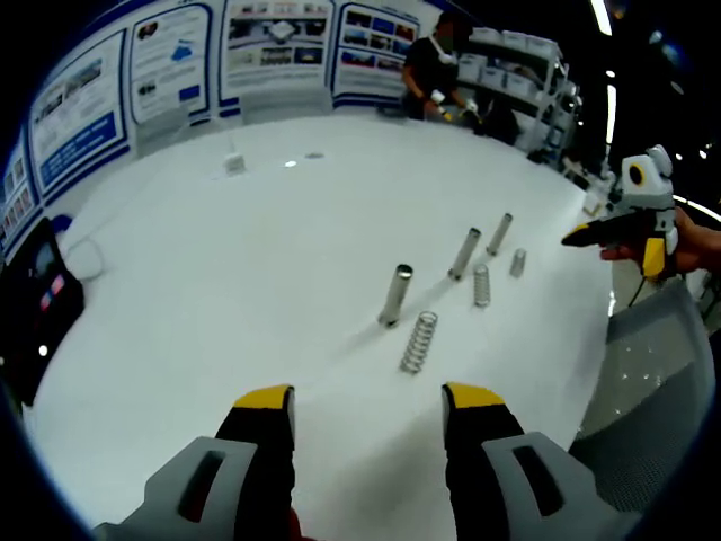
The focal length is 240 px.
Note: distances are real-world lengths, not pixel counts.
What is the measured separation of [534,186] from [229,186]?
0.84m

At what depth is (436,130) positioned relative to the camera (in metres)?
0.97

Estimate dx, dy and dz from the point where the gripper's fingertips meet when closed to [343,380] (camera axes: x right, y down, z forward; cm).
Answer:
(-1.8, 1.2, 3.6)

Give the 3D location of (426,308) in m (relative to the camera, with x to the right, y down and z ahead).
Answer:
(0.055, 0.028, 0.204)

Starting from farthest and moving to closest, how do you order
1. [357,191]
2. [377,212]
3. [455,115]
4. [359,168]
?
[455,115], [359,168], [357,191], [377,212]

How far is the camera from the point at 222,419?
116mm

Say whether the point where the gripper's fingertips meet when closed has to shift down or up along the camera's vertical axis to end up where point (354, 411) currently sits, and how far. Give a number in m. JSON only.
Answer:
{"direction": "down", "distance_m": 0.029}

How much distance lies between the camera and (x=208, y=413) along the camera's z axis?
0.382 feet

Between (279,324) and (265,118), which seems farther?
(265,118)

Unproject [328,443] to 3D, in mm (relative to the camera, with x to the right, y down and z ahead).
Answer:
(-22, 103, 119)

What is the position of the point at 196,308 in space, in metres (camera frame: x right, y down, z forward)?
(-0.148, 0.028, 0.172)

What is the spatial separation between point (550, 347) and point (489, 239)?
173 millimetres

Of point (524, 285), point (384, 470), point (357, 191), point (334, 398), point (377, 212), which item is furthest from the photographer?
point (357, 191)

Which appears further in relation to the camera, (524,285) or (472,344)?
(524,285)

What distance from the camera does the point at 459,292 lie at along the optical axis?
22.1 centimetres

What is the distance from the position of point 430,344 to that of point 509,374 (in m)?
0.08

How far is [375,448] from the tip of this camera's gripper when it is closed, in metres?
0.05

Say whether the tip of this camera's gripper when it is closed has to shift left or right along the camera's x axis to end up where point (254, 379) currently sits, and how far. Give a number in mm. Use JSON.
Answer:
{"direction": "left", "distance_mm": 79}

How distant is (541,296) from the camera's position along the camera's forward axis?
231 millimetres

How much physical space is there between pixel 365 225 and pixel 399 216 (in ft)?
0.18

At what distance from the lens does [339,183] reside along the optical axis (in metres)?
0.36

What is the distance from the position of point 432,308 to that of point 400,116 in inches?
40.39

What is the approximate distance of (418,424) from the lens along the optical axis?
0.436 ft

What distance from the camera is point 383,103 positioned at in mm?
2084

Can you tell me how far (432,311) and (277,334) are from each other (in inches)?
5.06

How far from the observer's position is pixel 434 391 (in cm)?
15.1

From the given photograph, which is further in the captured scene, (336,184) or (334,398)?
(336,184)
